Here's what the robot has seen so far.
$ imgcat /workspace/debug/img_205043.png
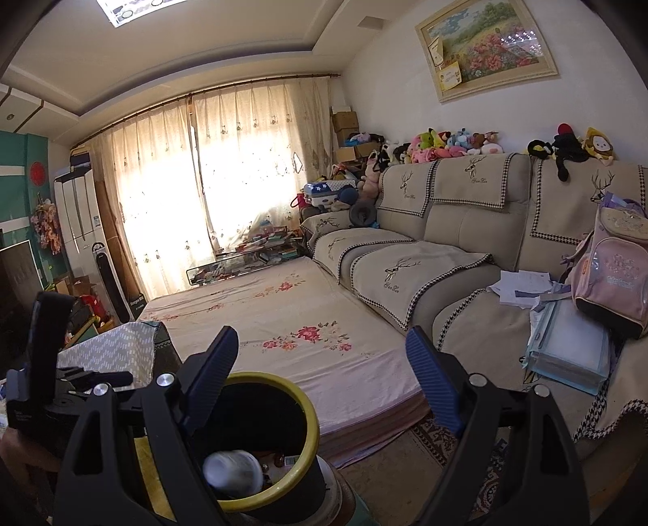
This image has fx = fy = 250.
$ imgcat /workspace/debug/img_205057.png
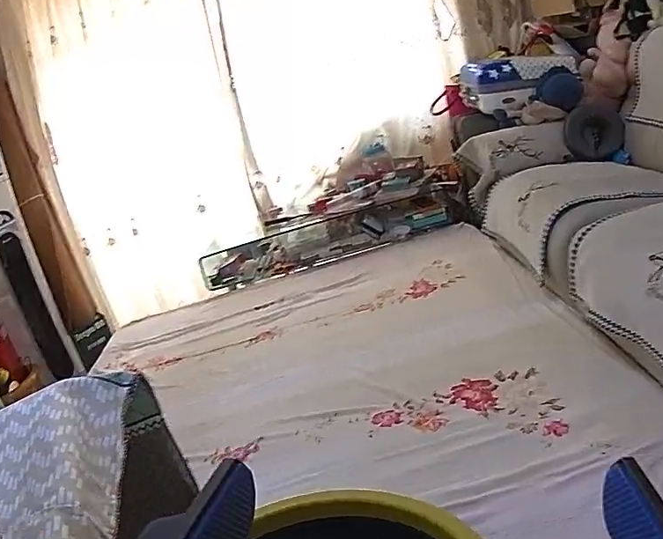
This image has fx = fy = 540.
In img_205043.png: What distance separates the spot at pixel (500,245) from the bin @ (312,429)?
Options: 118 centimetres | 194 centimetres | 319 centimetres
118 centimetres
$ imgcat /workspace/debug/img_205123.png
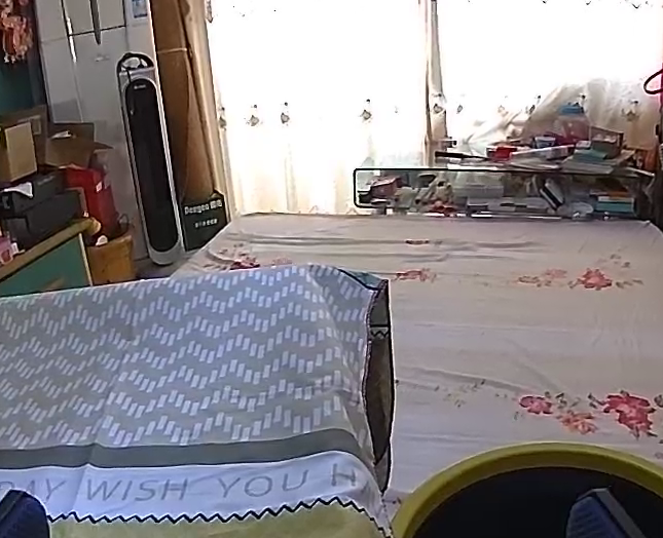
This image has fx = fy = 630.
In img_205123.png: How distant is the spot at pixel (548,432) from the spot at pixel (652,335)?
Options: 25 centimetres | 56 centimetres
56 centimetres
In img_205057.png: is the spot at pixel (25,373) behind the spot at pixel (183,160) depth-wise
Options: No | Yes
No
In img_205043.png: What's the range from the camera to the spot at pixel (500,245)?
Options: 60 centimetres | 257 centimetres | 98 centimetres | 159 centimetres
98 centimetres
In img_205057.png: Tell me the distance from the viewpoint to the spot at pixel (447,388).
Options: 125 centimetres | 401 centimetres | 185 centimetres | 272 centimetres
125 centimetres
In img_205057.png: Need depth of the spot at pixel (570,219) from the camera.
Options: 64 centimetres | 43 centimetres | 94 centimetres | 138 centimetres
138 centimetres
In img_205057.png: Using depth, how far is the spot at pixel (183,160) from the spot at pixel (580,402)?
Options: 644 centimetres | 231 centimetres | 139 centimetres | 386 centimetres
231 centimetres
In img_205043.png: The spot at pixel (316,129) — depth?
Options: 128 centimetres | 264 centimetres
264 centimetres
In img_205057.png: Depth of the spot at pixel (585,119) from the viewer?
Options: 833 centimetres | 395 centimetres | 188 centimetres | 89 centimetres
188 centimetres
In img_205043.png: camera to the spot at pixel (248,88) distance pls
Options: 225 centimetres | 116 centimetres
225 centimetres
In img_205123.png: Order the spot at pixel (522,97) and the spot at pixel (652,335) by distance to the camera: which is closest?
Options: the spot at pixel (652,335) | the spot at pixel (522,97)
the spot at pixel (652,335)
